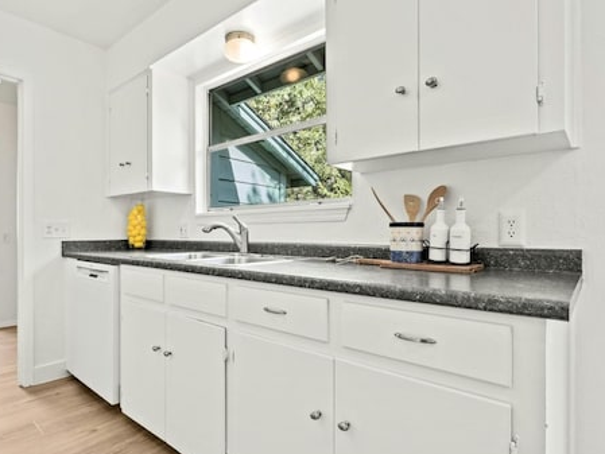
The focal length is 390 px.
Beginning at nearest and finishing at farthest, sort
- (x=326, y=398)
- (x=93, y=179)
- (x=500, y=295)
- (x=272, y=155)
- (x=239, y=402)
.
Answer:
(x=500, y=295)
(x=326, y=398)
(x=239, y=402)
(x=272, y=155)
(x=93, y=179)

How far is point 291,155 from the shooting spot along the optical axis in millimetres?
2261

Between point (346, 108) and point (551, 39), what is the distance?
0.62 m

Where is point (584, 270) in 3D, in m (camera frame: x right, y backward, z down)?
(0.83, -1.26, 0.13)

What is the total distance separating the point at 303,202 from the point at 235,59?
911mm

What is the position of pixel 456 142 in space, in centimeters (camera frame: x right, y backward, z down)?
(47, -125, -26)

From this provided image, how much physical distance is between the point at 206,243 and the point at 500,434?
6.41 ft

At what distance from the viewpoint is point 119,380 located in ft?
6.62

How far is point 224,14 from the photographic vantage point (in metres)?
1.99

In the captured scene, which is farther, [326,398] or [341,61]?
[341,61]

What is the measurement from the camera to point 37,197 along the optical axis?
2454 mm

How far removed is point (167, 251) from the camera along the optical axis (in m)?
2.72

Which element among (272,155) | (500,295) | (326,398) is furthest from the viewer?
(272,155)

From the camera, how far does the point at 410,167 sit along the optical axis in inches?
63.1

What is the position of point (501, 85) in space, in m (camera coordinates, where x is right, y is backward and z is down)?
(0.56, -1.16, -0.40)

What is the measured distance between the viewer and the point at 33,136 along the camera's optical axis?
2.43 metres

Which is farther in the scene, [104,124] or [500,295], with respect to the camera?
[104,124]

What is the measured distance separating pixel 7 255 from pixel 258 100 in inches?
137

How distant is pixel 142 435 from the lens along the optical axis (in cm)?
186

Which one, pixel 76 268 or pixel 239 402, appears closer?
pixel 239 402

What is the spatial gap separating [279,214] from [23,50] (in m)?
2.12

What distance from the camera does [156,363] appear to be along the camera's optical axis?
1.72 meters

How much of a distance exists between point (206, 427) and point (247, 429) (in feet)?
0.78
